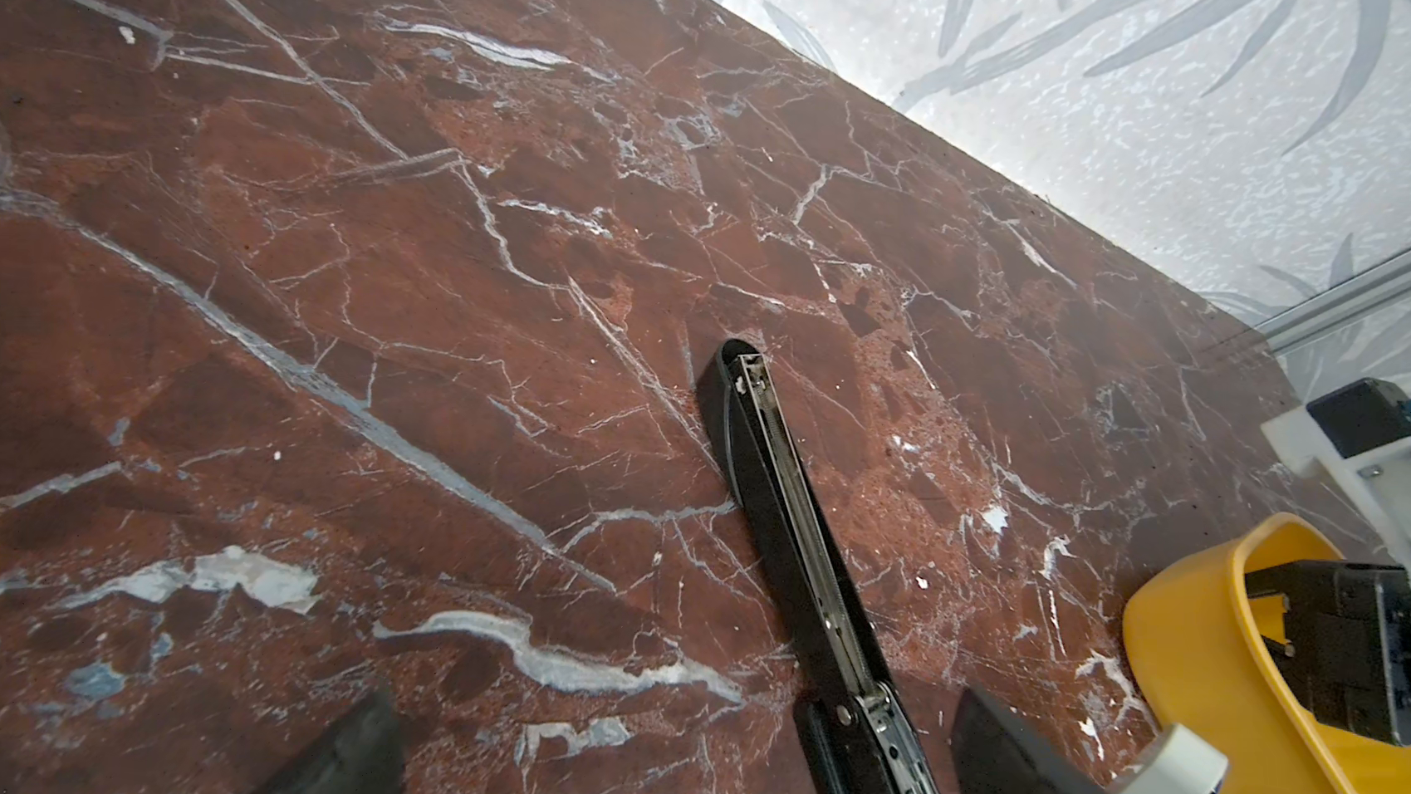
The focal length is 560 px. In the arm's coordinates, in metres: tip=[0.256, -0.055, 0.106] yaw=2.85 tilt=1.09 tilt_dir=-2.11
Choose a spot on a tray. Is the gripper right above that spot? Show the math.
Tray: at (1262, 728)
Going straight down, the gripper lands at: (530, 754)
Error right in the picture ≈ 0.312 m
Error up in the picture ≈ 0.009 m
Picture right, in the arm's axes = (cos(yaw), sin(yaw)) = (cos(2.85), sin(2.85)) = (-0.958, 0.287)
Picture up, in the arm's axes = (-sin(yaw), cos(yaw)) = (-0.287, -0.958)
Move = error right × picture right + error up × picture up = 0.312 × (-0.958, 0.287) + 0.009 × (-0.287, -0.958) = (-0.301, 0.081) m
Target = tip + move = (0.256, -0.055) + (-0.301, 0.081) = (-0.045, 0.026) m
Distance to move = √((-0.301)² + 0.081²) = 0.312 m
Lined up (within 0.02 m)? 0.312 ≥ 0.02, so no
